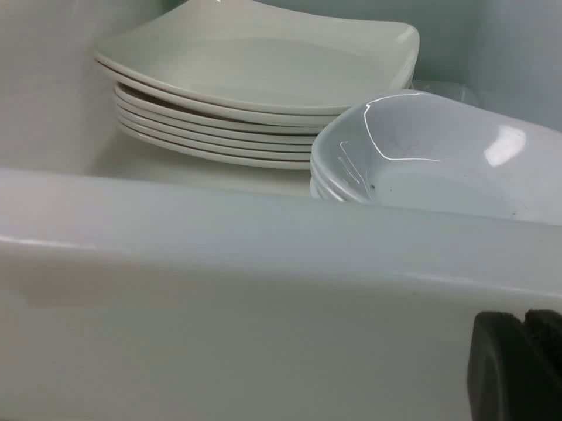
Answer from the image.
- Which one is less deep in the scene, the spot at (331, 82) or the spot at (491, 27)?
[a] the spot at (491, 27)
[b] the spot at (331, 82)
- b
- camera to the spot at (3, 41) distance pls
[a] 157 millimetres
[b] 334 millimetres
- b
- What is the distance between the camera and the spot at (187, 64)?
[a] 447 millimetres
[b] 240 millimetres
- a
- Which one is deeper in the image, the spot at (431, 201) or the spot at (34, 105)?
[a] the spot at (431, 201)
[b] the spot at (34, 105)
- b
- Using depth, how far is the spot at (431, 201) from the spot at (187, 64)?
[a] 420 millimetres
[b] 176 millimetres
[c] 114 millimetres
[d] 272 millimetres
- d
